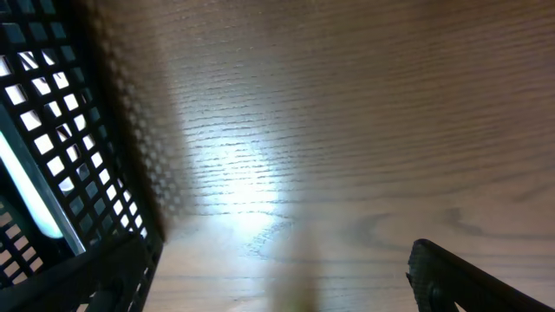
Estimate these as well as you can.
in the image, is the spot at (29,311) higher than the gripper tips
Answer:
no
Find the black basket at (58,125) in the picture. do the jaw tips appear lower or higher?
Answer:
lower
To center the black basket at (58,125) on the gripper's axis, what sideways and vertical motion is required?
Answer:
left: 4.5 inches; up: 0.9 inches
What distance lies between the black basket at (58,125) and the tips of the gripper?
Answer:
5.3 inches
